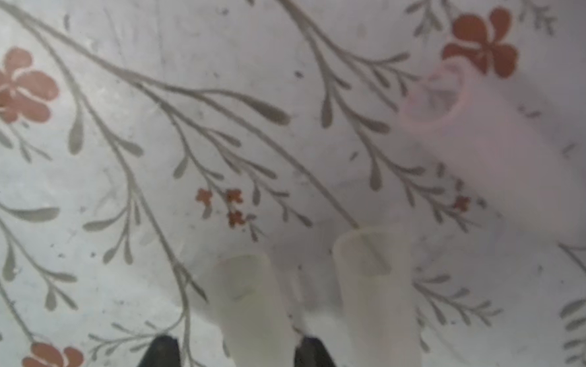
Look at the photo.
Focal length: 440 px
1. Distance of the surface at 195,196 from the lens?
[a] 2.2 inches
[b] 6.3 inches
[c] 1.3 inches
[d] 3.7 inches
[d]
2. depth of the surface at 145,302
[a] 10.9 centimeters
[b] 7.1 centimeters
[a]
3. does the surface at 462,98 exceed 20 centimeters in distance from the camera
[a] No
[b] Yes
[a]
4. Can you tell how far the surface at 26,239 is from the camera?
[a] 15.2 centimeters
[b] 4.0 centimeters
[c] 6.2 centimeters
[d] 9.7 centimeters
[d]
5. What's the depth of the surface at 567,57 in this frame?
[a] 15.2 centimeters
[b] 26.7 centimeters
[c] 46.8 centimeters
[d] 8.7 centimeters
[d]
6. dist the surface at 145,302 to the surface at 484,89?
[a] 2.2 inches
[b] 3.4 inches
[b]
